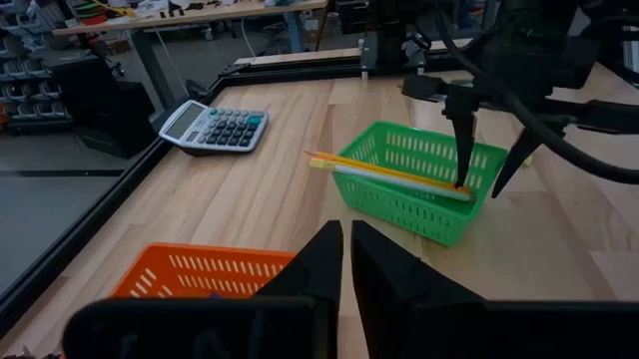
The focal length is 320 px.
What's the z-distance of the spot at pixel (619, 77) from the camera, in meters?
0.520 m
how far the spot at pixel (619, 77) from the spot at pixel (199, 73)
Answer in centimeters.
314.7 cm
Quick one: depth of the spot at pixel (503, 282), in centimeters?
27.3 cm
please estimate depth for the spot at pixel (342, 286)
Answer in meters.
0.292 m
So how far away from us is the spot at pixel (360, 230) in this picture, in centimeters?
9.5 cm
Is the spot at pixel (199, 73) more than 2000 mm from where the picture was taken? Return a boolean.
true
